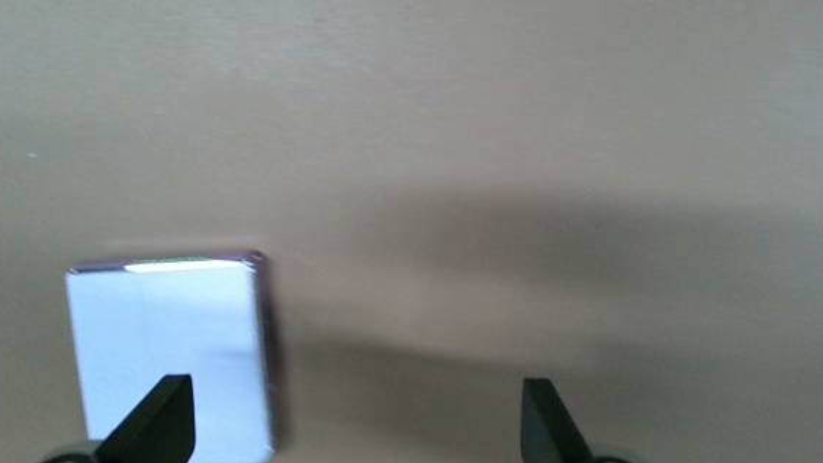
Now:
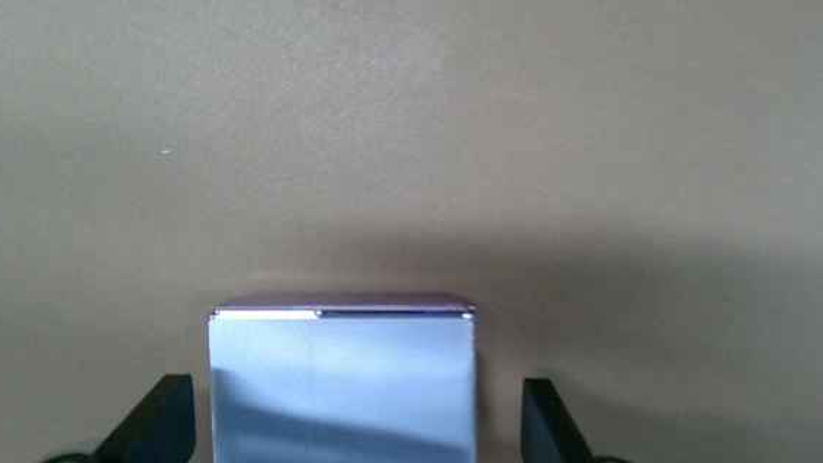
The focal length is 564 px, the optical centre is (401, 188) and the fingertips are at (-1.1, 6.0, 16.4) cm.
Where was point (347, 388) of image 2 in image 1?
[169, 332]
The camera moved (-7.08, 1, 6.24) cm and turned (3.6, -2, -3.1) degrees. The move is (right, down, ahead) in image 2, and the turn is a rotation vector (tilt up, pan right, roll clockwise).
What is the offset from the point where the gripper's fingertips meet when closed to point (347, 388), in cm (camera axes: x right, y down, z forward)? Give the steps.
In image 1: (169, 332)
Lens distortion: small
With the camera's turn undone = (169, 332) rotated by (-3.6, 2, 3.1) degrees = (180, 356)
Disparity in x = 180 - 347 = -167 px
Pixels from centre = 180 - 401 = -221 px
Depth = (focal length * move right - pixels from centre * move ahead) / disparity = (564 * (-7.08) - (-221) * 6.24) / (-167) = (-3993.12 - (-1379.04)) / (-167) = -2614.08 / (-167) = 15.7 cm
Right of the camera = (x - centre x) * depth / focal length = (347 - 401) * 15.7 / 564 = -1.5 cm
Down from the camera = (y - centre y) * depth / focal length = (388 - 188) * 15.7 / 564 = 5.6 cm
Offset = (right, down, depth) - fingertips = (-1.5, 5.6, 15.7) - (-1.1, 6.0, 16.4) = (-0.4, -0.4, -0.7) cm
Would closing now pinch that exact spot? yes
